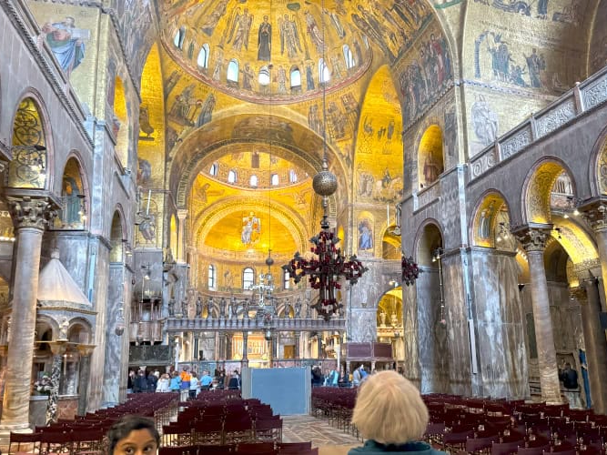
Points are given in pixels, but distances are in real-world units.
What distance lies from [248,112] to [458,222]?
47.5 ft

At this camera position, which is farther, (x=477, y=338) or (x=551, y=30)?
(x=551, y=30)

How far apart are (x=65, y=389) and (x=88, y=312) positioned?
166cm

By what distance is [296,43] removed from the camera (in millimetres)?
25562

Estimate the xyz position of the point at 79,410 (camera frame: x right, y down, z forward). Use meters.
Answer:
(-4.91, 4.02, 11.57)

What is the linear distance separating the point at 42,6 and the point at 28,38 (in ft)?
16.0

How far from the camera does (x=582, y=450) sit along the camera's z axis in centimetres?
469

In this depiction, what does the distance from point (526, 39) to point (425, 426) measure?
1787cm

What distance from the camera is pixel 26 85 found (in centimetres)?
847

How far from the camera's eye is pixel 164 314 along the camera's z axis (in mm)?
23623

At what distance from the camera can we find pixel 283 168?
3632 cm

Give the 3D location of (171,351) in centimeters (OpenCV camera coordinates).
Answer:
(-562, 529, 2239)

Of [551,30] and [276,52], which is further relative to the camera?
[276,52]

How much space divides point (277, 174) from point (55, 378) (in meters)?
27.3

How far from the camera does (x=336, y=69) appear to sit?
25391 mm

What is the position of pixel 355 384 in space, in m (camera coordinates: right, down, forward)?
(2.07, 6.27, 20.83)

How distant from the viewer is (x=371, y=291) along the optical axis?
2585 cm

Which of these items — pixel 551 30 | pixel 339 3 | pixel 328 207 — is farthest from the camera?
pixel 328 207

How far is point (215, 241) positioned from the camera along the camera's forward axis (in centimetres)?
3860

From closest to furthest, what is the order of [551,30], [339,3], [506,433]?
[506,433] < [551,30] < [339,3]

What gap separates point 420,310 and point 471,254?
3313mm

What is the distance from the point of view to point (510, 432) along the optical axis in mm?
6340

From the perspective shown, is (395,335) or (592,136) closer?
(592,136)
